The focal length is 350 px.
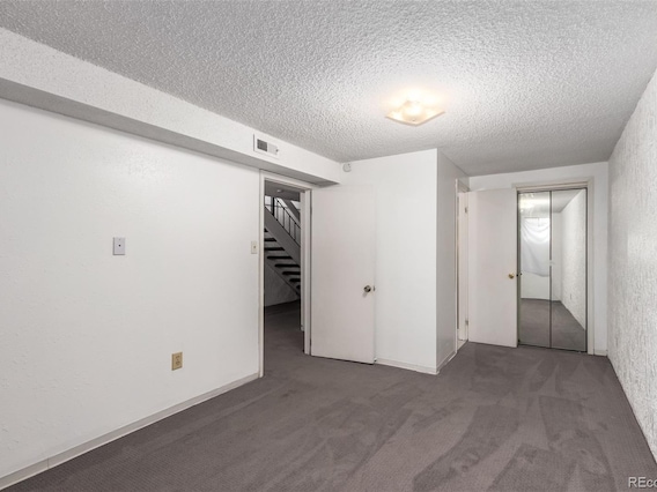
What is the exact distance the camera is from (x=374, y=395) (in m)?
2.98

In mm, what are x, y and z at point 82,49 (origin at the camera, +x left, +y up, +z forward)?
(1255, 1008, 1817)

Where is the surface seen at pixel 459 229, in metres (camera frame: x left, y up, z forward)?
(-1.71, 0.22, 4.56)

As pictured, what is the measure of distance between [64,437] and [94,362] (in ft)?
1.41

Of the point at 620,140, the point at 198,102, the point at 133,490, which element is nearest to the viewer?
the point at 133,490

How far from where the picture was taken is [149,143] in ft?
8.30

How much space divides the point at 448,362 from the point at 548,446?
5.40ft

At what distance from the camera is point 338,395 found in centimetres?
298

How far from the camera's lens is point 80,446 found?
7.09ft

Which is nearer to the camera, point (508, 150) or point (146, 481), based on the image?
point (146, 481)

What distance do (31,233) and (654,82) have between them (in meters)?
3.60

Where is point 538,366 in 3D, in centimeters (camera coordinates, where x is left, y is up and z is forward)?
(-220, -127, 366)

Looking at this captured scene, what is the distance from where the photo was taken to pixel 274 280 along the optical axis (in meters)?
7.67

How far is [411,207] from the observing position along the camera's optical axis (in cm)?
365

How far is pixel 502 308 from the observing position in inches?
177

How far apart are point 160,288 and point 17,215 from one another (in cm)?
94

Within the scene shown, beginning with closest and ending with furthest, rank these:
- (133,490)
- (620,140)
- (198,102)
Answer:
1. (133,490)
2. (198,102)
3. (620,140)

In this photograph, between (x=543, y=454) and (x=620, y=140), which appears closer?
(x=543, y=454)

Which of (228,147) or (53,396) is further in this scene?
(228,147)

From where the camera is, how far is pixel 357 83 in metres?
2.15

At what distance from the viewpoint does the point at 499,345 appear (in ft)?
14.7

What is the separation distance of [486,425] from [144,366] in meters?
2.44

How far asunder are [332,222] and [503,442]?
8.51ft
